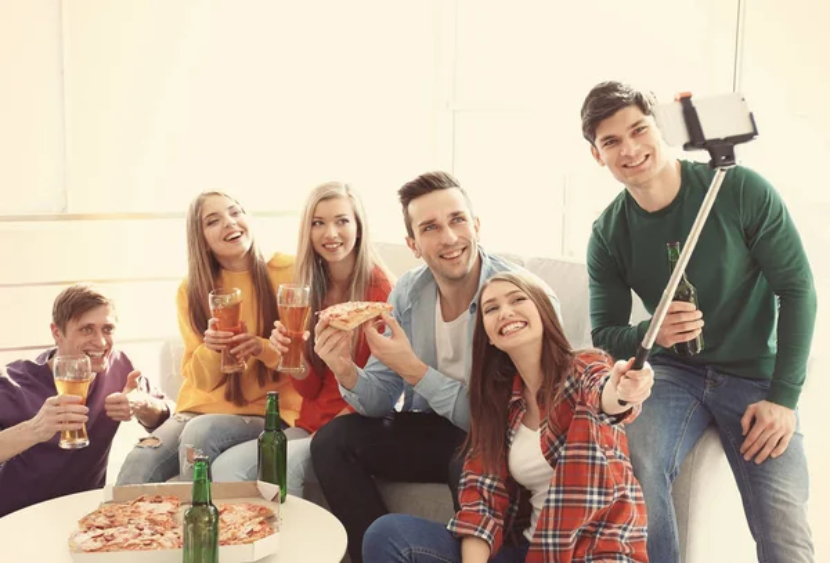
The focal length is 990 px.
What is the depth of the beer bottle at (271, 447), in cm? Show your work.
Opposite edges: (270, 391), (283, 502)
True size ≈ 27.1 cm
Apparent size = √((283 − 270)² + (502 − 391)²) = 112 px
Depth = focal length × true size / apparent size = 990 × 27.1 / 112 = 239.5 cm
